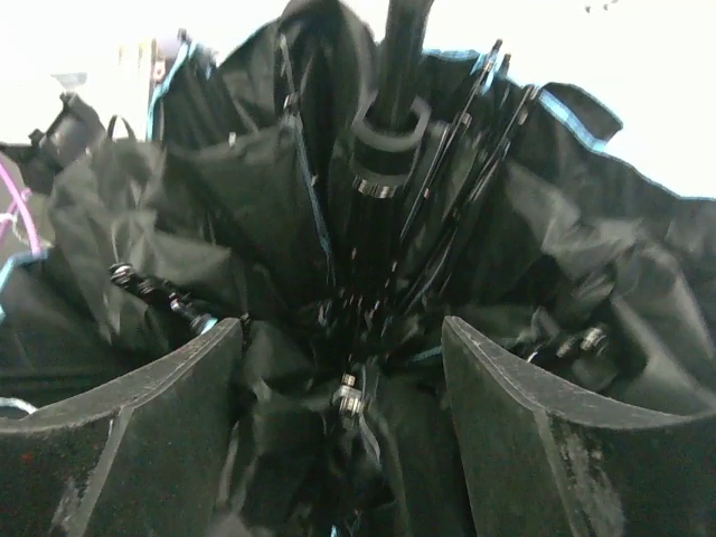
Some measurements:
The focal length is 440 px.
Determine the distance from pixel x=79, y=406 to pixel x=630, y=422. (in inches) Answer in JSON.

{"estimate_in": 3.5}

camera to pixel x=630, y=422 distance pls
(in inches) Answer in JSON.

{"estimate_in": 2.4}

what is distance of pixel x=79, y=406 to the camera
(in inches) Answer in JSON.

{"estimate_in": 3.0}

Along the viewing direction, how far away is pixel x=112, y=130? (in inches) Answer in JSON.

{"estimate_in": 22.1}

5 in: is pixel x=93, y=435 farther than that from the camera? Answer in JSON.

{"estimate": false}

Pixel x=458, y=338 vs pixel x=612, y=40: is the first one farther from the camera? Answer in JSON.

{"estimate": false}

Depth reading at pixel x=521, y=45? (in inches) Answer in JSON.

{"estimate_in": 25.4}

